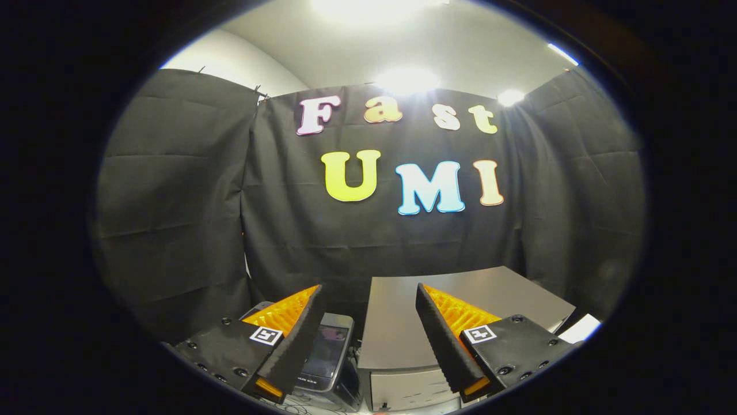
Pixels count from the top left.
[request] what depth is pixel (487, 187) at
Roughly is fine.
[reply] 93 centimetres
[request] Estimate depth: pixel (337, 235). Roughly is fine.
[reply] 99 centimetres
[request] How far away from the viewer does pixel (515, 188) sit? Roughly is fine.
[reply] 89 centimetres
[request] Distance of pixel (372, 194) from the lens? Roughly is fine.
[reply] 100 centimetres
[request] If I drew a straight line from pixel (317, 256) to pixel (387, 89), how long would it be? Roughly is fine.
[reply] 128 centimetres
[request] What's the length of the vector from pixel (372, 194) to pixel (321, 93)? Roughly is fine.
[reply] 88 centimetres
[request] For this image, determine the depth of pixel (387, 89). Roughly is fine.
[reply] 99 centimetres
